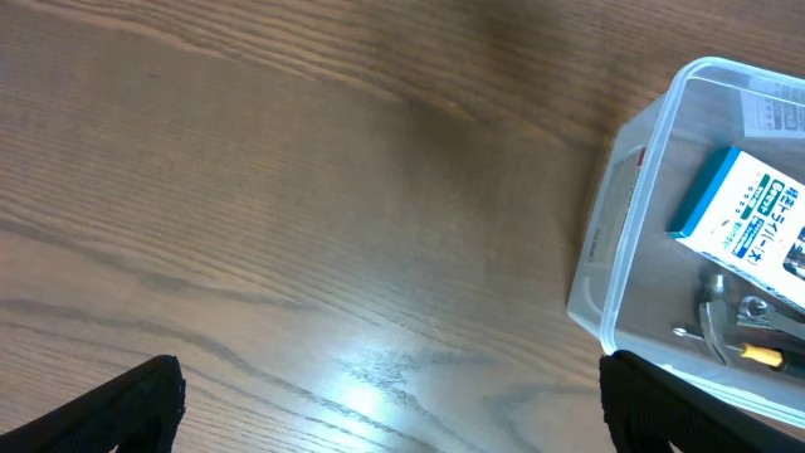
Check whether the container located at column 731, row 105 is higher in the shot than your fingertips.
Yes.

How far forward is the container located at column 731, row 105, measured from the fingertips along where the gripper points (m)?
About 0.208 m along the axis.

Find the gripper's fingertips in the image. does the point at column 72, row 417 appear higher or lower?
The point at column 72, row 417 is lower in the image.

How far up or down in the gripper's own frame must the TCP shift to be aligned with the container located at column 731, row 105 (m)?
The up/down move of the end effector in its own frame that lines it up with the container located at column 731, row 105 is 0.027 m up.

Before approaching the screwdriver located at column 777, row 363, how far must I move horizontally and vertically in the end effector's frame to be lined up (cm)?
It's 28.4 cm to the right and 15.6 cm down in the gripper's frame.

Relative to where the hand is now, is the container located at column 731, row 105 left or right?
Easy: right.

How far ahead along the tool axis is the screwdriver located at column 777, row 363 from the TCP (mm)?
Approximately 161 mm.

